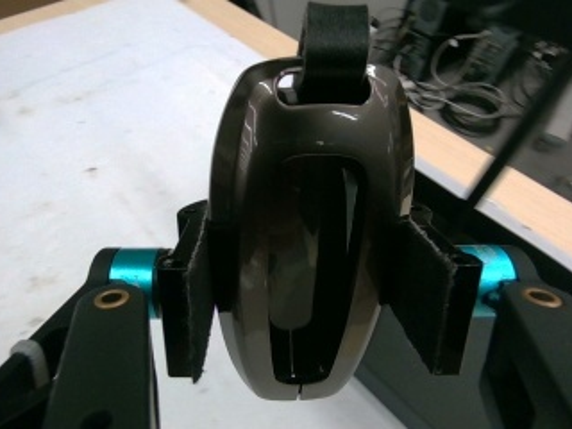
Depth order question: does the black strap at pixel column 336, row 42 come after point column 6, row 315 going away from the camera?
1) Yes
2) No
2) No

